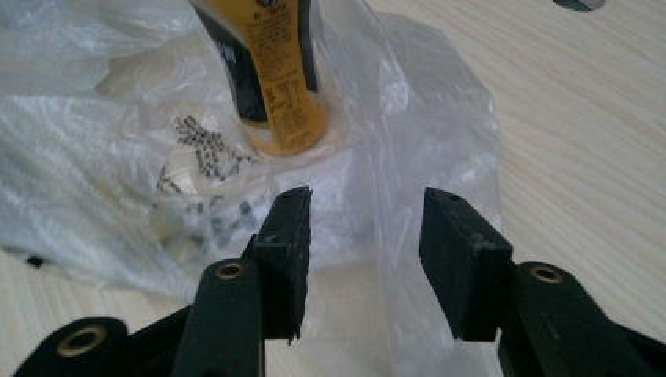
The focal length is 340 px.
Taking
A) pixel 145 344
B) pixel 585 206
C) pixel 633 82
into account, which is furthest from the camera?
pixel 633 82

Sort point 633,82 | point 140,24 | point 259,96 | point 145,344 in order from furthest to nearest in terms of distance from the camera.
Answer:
point 140,24 > point 633,82 > point 259,96 > point 145,344

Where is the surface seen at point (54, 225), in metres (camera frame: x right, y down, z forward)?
(-0.179, 0.024, 0.218)

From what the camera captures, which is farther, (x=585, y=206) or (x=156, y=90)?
(x=156, y=90)

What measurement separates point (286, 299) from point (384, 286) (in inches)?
5.02

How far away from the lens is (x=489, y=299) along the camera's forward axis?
0.072m

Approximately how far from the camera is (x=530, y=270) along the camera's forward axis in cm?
6.7

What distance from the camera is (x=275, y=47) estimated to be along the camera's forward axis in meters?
0.163

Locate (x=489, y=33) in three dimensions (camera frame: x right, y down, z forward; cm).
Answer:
(13.2, -13.1, 28.7)

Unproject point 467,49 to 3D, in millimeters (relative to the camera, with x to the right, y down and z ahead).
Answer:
(111, -114, 279)

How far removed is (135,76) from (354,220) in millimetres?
219

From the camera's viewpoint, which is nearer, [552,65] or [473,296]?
[473,296]

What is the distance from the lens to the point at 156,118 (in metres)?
0.251

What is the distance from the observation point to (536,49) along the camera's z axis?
276 millimetres

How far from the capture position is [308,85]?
7.81 inches

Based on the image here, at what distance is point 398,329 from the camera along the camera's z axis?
18.1 cm

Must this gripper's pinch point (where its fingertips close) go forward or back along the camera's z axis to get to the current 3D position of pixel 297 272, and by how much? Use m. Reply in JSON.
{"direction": "back", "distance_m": 0.037}

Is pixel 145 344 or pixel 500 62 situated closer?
pixel 145 344

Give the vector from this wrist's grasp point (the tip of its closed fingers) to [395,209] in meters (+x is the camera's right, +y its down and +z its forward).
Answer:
(0.029, 0.006, 0.095)

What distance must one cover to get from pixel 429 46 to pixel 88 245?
0.918 ft

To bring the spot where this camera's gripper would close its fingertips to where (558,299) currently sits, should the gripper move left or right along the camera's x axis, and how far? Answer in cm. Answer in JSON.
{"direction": "right", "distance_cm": 3.1}

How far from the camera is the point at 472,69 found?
0.267 m

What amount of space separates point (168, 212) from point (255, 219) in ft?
0.192

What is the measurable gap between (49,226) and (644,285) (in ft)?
1.174

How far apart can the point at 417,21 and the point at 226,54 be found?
196mm

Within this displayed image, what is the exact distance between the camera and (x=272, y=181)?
21.4 cm

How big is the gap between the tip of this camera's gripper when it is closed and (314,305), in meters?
0.098
